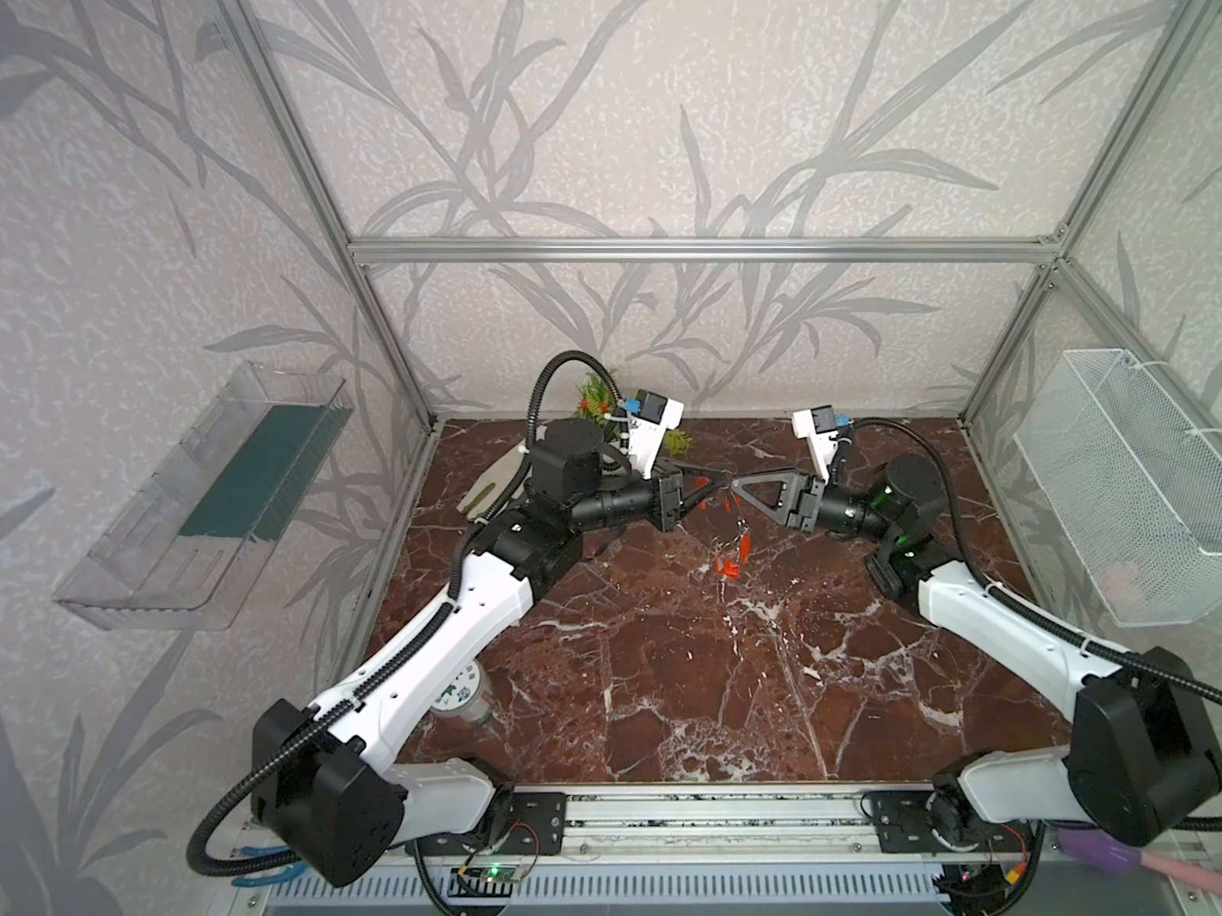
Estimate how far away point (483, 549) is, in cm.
52.9
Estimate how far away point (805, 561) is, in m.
1.01
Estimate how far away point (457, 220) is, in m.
0.95
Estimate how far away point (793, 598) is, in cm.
97.1
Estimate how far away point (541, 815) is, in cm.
75.0
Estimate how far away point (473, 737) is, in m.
0.83
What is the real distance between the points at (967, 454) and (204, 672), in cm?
131.7
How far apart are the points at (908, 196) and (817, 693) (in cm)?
80.5
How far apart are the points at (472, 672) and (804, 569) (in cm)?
56.2
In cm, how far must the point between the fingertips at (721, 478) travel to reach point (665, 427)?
10.5
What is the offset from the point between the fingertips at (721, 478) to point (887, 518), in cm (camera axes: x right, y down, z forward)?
17.9, 4.3, -4.7
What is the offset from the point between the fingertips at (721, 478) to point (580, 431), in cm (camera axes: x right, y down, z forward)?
-14.7, -4.9, -11.8
